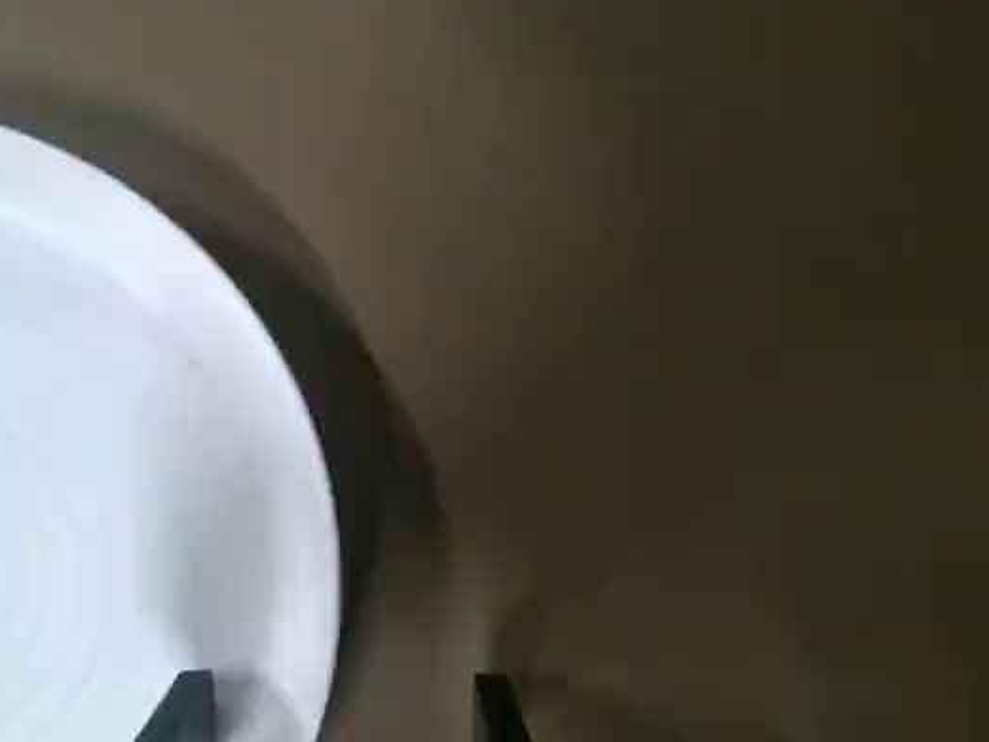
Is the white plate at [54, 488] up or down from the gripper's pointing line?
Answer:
up
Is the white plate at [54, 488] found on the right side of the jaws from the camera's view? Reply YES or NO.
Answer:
NO
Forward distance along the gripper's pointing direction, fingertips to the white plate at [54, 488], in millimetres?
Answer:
11 mm
